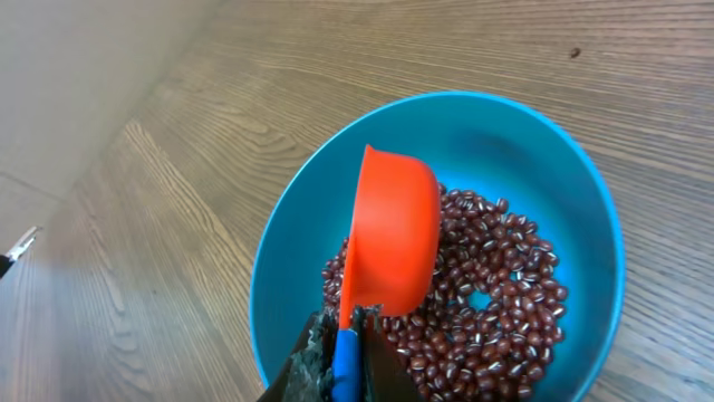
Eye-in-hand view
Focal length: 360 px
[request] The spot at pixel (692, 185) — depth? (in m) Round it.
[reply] Approximately 0.20 m
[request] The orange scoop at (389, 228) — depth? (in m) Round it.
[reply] Approximately 0.11 m
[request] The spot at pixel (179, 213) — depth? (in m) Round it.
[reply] Approximately 0.48 m
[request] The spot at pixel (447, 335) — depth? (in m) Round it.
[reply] Approximately 0.19 m
